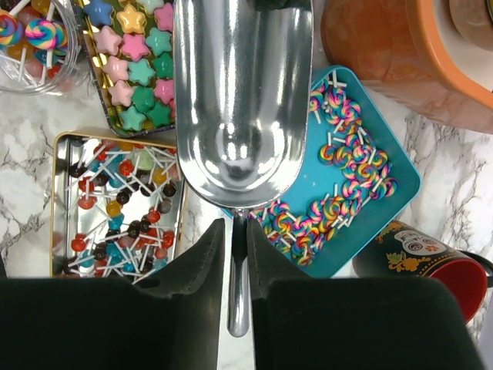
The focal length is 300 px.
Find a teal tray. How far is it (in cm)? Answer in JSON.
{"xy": [317, 177], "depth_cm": 37.2}
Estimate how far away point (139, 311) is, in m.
0.044
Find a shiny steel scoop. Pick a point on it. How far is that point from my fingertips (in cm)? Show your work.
Where the fingertips would meet: pixel (236, 226), depth ≈ 14.9 cm
Shiny steel scoop: pixel (242, 57), depth ≈ 12.7 cm
Ahead = object depth - fingertip depth = 12.7 - 14.9 = -2.2 cm
Right of the fingertips ≈ 0.3 cm
Down from the fingertips ≈ -7.4 cm
Total distance = √(ahead² + right² + down²) = √((-2.2)² + 0.3² + (-7.4)²) = 7.7 cm
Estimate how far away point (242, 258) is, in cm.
13.5
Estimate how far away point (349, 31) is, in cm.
26.3
